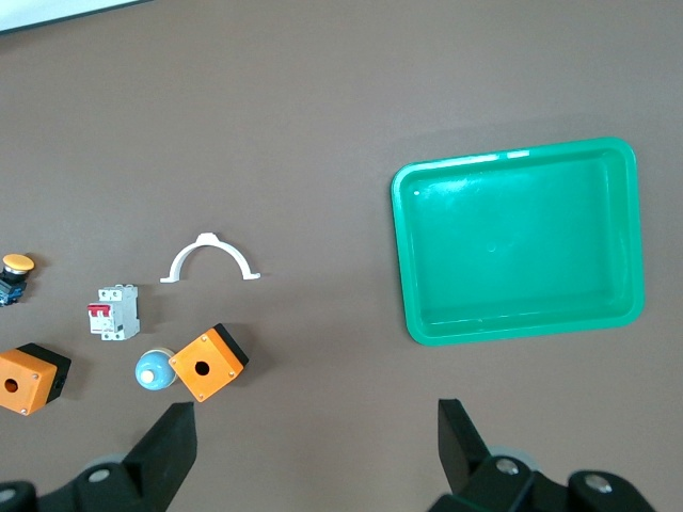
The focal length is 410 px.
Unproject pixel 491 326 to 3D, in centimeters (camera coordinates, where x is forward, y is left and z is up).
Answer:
(59.7, -21.4, -10.0)

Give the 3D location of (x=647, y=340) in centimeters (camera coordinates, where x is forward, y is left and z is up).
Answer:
(60.2, -44.7, -12.3)

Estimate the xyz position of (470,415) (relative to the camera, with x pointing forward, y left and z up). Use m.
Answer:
(0.634, -0.194, -0.243)

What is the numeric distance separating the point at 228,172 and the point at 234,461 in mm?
464

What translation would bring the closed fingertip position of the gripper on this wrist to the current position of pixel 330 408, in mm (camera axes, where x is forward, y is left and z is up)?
(485, 11, -177)

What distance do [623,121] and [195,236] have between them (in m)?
0.643

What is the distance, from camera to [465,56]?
57.9 centimetres

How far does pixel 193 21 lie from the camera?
0.600 metres

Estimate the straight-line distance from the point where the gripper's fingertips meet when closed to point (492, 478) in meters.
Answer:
0.080

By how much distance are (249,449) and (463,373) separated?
364 mm

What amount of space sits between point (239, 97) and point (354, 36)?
188 mm

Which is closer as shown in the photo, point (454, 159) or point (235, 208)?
point (454, 159)

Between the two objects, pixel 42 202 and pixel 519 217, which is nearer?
pixel 519 217

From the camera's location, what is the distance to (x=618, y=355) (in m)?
0.608

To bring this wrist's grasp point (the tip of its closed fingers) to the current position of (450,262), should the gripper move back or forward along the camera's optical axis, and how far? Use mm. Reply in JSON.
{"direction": "forward", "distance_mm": 448}

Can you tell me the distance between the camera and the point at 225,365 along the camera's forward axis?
58.6 centimetres

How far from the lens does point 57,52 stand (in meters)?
0.620

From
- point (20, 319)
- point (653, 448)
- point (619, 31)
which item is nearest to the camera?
point (619, 31)

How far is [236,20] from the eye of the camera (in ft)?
1.955

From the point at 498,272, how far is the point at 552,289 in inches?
3.23

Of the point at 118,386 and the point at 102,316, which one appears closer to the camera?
the point at 102,316

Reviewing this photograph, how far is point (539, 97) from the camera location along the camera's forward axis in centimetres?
57.8

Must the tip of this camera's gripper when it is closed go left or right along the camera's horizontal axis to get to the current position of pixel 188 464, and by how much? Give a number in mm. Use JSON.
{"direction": "left", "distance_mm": 43}

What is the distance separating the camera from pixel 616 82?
1.864 ft

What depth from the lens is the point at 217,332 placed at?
0.615m

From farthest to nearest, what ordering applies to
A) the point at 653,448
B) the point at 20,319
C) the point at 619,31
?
the point at 20,319, the point at 653,448, the point at 619,31

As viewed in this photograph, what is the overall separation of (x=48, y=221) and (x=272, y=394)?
0.449 m
